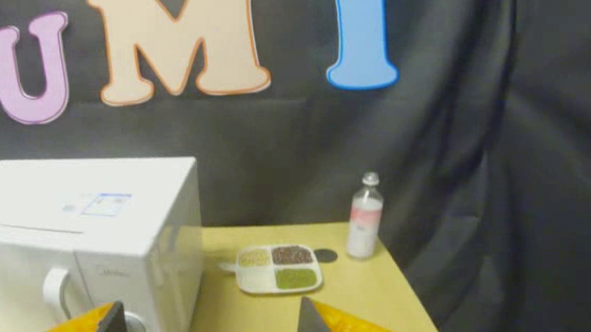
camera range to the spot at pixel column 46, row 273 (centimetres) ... 27
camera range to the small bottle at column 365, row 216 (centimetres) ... 63
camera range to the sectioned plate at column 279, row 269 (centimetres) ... 62
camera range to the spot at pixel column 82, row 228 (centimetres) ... 30
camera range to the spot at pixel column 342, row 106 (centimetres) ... 72
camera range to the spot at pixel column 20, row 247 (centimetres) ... 26
